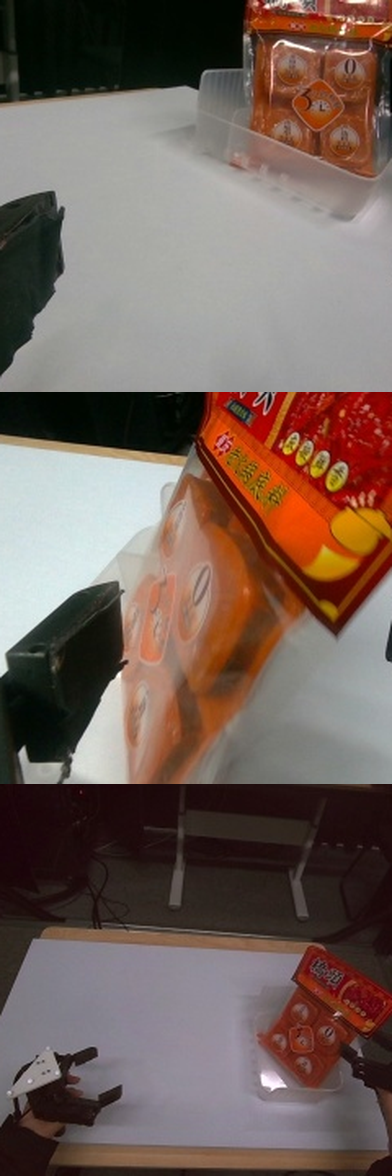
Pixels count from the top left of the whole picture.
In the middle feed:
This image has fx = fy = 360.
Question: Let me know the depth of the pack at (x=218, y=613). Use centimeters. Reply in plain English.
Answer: Along the camera's viewing axis, the pack at (x=218, y=613) is 13.4 cm out.

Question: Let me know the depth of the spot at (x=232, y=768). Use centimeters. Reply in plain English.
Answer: Along the camera's viewing axis, the spot at (x=232, y=768) is 22.6 cm out.

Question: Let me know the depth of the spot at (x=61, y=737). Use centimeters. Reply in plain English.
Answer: Along the camera's viewing axis, the spot at (x=61, y=737) is 6.3 cm out.

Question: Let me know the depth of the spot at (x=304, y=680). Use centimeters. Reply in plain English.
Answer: Along the camera's viewing axis, the spot at (x=304, y=680) is 26.3 cm out.

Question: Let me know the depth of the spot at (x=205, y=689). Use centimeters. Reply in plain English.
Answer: Along the camera's viewing axis, the spot at (x=205, y=689) is 14.1 cm out.

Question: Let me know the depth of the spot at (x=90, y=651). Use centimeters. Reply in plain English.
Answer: Along the camera's viewing axis, the spot at (x=90, y=651) is 7.1 cm out.

